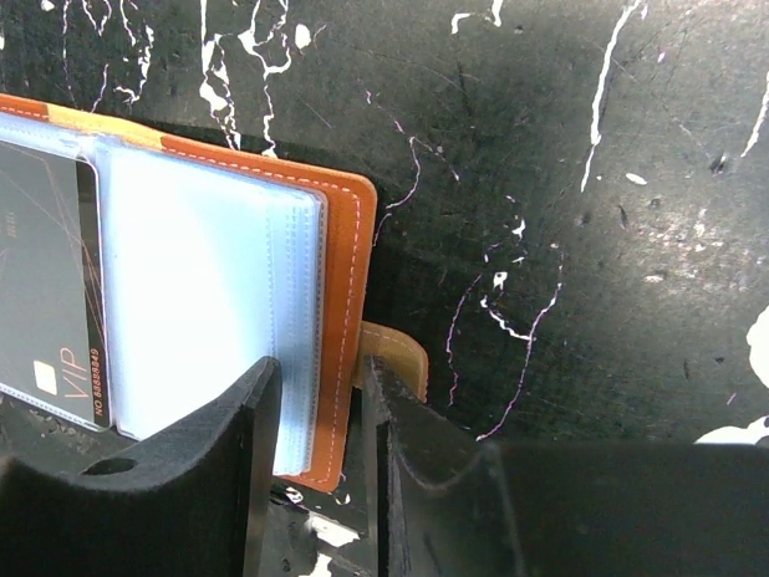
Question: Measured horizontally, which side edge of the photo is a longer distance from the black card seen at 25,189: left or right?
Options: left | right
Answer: right

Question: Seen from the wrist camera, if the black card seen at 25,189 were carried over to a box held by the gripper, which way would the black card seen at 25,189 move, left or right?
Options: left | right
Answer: right

